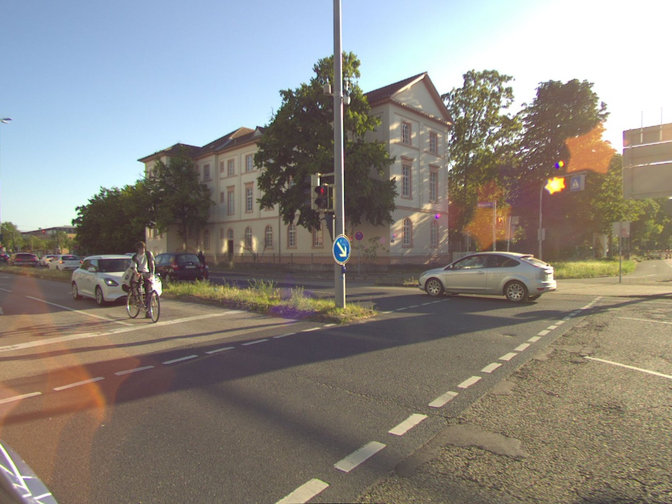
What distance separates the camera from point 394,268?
29.7 meters

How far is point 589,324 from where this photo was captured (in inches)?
318

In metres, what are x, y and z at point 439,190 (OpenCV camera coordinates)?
(9.23, -5.28, 37.00)

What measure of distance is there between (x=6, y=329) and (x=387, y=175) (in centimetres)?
2621

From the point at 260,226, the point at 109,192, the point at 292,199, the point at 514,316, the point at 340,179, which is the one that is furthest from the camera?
the point at 109,192

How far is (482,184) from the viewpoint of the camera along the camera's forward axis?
124 feet

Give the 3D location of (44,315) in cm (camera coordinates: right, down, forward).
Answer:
(-748, 159, 1087)

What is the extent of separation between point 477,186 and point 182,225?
31.2m

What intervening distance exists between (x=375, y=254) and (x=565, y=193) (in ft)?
56.7

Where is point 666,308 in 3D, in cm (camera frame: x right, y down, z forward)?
(815, 136, 1023)

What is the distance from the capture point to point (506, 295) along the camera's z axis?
1234 cm

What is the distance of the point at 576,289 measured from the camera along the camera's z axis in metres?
11.5

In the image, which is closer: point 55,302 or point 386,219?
point 55,302

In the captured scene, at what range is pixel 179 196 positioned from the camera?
44363 mm

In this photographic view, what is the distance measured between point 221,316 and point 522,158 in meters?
40.3

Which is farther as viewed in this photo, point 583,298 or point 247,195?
point 247,195

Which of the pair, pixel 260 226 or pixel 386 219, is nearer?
pixel 386 219

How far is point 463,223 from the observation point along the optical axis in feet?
126

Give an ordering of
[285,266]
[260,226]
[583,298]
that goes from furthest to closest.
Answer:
1. [260,226]
2. [285,266]
3. [583,298]

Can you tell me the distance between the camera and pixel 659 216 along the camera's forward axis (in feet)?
195

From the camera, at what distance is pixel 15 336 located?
317 inches

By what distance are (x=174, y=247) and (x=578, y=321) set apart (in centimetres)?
4735

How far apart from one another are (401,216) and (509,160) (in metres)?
13.8
